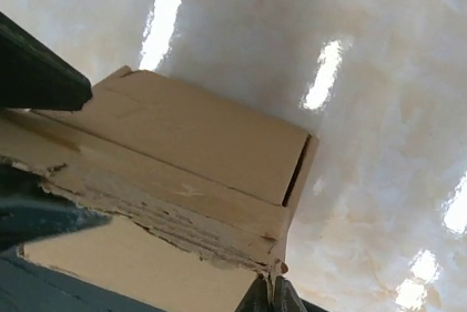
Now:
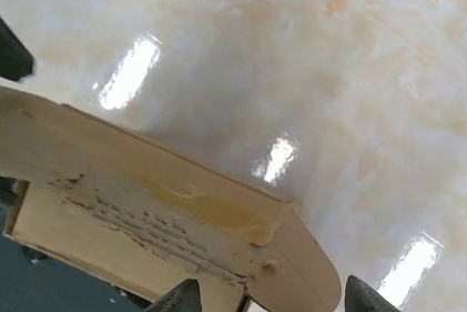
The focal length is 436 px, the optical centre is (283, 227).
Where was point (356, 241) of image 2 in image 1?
[413, 188]
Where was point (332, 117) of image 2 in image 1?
[361, 58]
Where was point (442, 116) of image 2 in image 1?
out of view
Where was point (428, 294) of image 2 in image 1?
out of view
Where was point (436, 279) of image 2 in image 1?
out of view
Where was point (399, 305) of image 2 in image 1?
out of view
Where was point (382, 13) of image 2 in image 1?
out of view
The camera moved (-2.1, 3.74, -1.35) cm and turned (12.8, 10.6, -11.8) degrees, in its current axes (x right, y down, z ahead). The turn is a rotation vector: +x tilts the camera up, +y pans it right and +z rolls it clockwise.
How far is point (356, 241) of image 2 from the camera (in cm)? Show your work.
Same point in image 1: (413, 188)
Lens distortion: small
Without the rotation = (413, 188) rotated by (-12.8, -10.6, 11.8) degrees = (325, 304)
Shift in y = 304 - 241 = 63 px
Pixels from centre = 304 - 227 = 77 px
Depth = (focal length × move down - pixels from centre × move ahead) / shift = (436 × 3.74 - 77 × (-1.35)) / 63 = (1630.64 - (-103.95)) / 63 = 1734.59 / 63 = 27.5 cm
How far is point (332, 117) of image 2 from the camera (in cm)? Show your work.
Same point in image 1: (361, 58)
Lens distortion: small
Without the rotation = (361, 58) rotated by (-12.8, -10.6, 11.8) degrees = (299, 174)
Shift in y = 174 - 117 = 57 px
Pixels from centre = 174 - 227 = -53 px
Depth = (focal length × move down - pixels from centre × move ahead) / shift = (436 × 3.74 - (-53) × (-1.35)) / 57 = (1630.64 - 71.55) / 57 = 1559.09 / 57 = 27.4 cm
